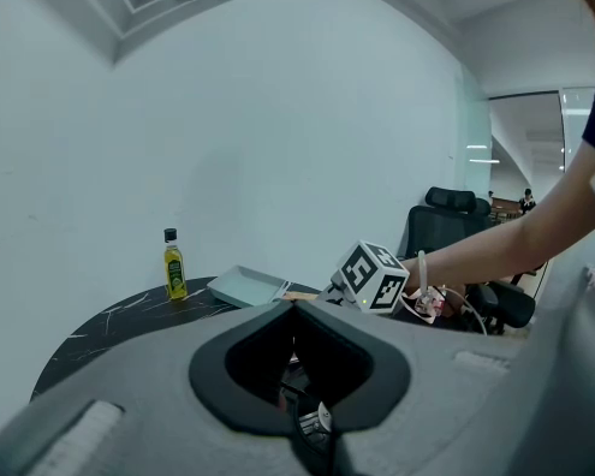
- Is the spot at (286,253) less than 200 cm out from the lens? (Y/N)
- Y
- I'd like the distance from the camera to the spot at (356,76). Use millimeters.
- 739 mm
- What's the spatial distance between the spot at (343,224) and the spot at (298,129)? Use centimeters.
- 56.1 cm
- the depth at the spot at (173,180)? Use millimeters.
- 664 mm
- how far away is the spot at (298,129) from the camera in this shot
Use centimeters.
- 75.5 cm
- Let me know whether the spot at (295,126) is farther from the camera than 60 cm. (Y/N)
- Y
